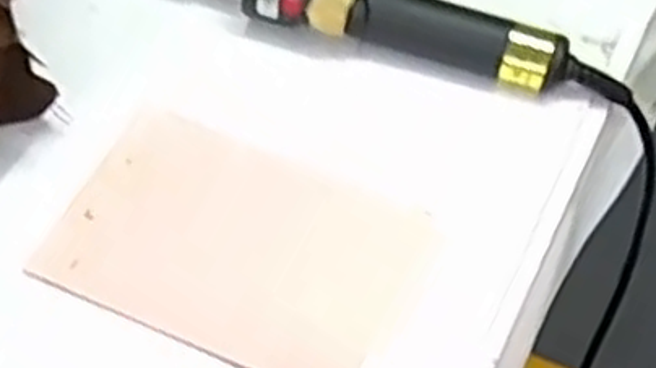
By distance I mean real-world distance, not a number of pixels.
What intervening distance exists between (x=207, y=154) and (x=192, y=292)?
0.217ft

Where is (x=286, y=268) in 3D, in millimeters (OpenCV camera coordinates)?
(-20, 41, 501)

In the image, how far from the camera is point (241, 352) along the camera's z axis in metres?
0.488

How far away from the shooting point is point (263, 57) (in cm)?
52.9

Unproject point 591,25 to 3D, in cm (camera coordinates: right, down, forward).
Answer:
(13.6, -8.2, 54.6)

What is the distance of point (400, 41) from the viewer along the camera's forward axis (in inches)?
20.51

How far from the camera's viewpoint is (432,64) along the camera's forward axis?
521 millimetres

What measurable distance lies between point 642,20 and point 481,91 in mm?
111

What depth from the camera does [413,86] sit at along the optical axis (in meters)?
0.522

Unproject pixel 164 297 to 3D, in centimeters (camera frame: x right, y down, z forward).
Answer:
(-7.4, 5.2, 47.4)

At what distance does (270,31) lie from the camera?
532 millimetres

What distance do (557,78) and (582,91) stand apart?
1.4 cm

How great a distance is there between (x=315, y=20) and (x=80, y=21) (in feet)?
0.415

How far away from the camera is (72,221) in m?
0.463

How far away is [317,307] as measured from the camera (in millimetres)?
502

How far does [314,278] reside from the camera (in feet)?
1.655
